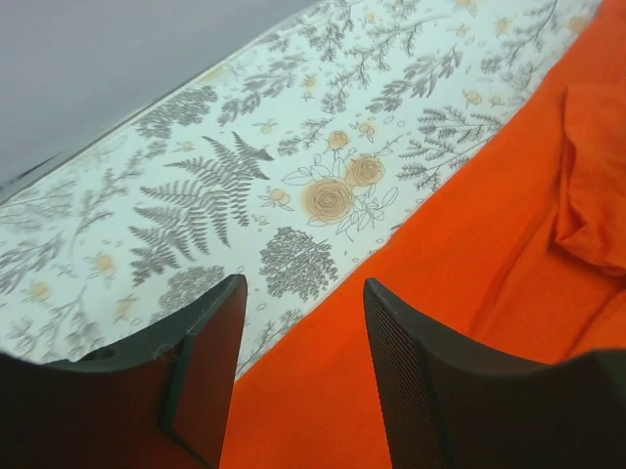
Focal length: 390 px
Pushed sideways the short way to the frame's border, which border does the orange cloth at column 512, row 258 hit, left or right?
Right
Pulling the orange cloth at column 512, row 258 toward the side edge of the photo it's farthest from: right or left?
Left
